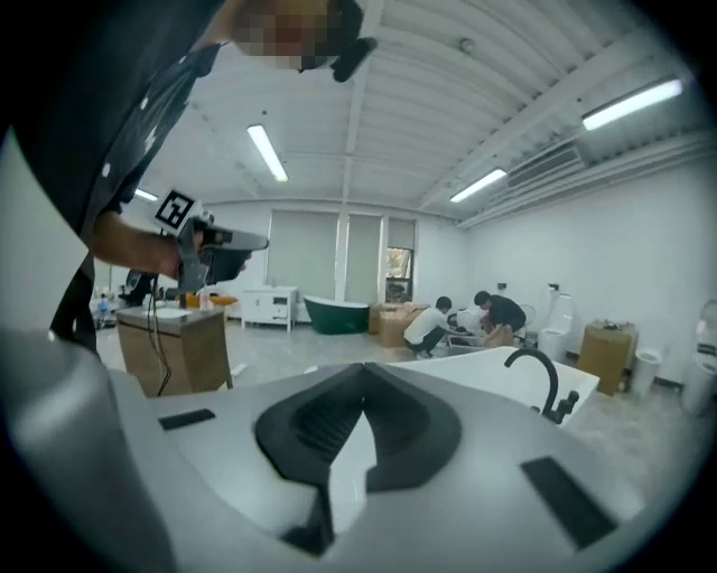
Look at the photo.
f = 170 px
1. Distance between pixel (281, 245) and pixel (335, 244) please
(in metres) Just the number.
1.197
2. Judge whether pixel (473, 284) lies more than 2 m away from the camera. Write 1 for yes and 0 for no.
1
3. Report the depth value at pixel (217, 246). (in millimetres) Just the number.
214
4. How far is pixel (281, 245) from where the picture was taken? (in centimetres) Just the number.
348.8
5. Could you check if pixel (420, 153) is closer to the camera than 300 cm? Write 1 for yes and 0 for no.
1
